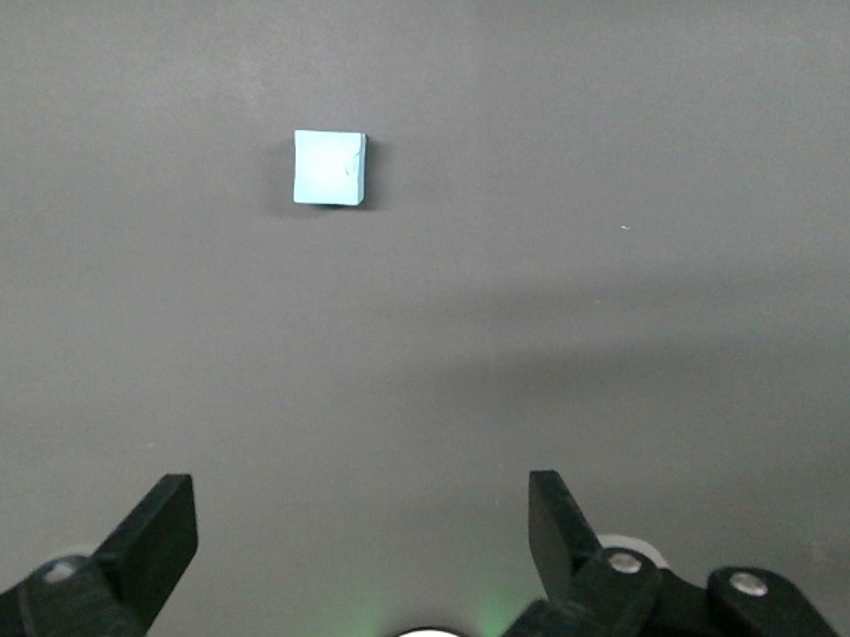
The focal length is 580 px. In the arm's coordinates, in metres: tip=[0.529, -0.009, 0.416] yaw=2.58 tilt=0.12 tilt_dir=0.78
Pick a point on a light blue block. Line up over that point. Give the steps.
Light blue block: pixel (328, 157)
Spot straight below the gripper: (401, 267)
Error right in the image ≈ -0.061 m
Error up in the image ≈ 0.109 m
Image right, in the arm's axes = (cos(yaw), sin(yaw)) = (cos(2.58), sin(2.58)) = (-0.846, 0.533)
Image up, in the arm's axes = (-sin(yaw), cos(yaw)) = (-0.533, -0.846)
Move = error right · image right + error up · image up = -0.061 · (-0.846, 0.533) + 0.109 · (-0.533, -0.846) = (-0.006, -0.125) m
Target = tip + move = (0.529, -0.009) + (-0.006, -0.125) = (0.523, -0.134) m
Length of the move = √((-0.006)² + (-0.125)²) = 0.125 m
Lined up before the move (within 0.02 m)? 0.125 ≥ 0.02, so no
